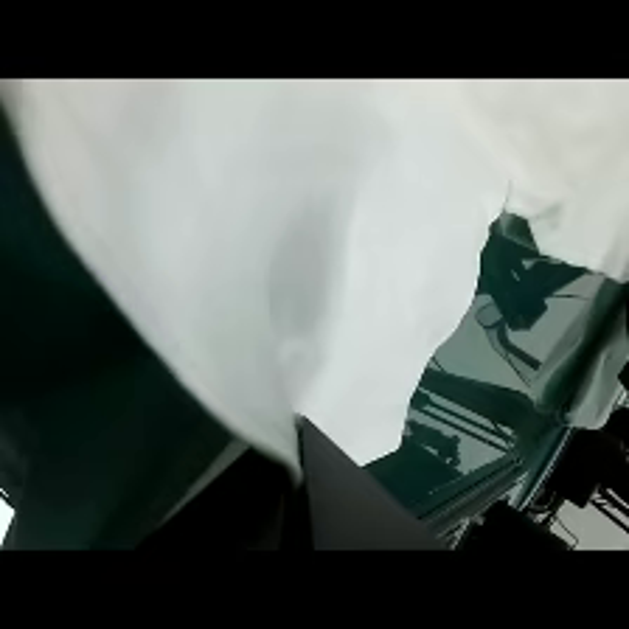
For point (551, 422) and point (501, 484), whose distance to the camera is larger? I'd go with point (551, 422).
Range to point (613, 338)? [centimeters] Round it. Around 73 cm.
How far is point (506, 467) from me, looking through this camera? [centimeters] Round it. I'd estimate 68 cm.
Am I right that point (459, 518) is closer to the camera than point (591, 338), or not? yes
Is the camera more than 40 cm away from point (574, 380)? yes
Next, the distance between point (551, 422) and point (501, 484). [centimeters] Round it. Somewhere around 15 cm.
